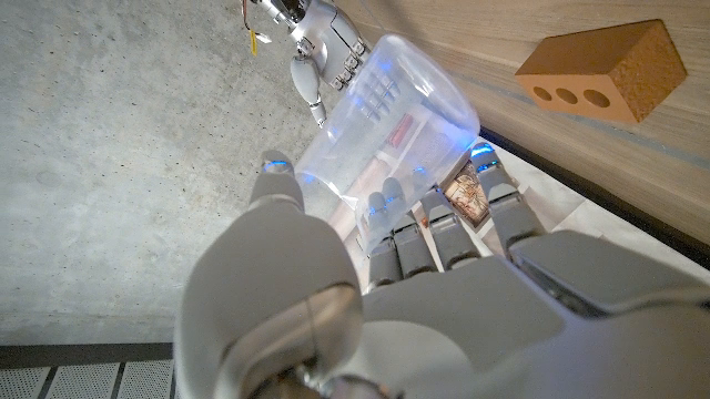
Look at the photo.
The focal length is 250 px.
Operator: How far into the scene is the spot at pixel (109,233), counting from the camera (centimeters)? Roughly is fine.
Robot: 84 centimeters.
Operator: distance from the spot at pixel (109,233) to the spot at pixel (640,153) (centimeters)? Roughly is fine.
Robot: 130 centimeters.
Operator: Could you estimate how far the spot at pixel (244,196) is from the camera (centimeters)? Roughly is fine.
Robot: 95 centimeters.
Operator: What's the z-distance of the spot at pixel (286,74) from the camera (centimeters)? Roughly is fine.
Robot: 78 centimeters.
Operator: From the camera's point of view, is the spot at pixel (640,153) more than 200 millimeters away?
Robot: Yes.
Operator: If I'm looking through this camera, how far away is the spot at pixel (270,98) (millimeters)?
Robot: 794 millimeters.
